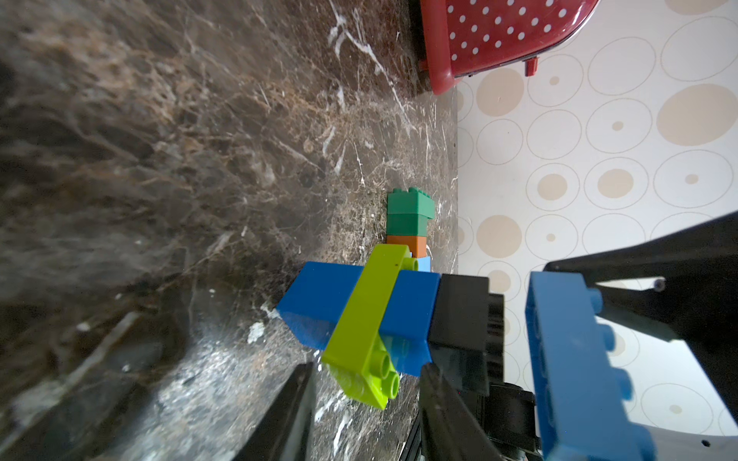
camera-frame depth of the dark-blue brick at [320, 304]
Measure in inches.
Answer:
4.9in.
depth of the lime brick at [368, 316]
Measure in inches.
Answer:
4.2in.
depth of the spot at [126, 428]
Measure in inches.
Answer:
3.1in.
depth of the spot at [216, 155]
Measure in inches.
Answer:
4.1in.
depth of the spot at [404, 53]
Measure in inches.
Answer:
11.6in.
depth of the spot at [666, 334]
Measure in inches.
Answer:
5.0in.
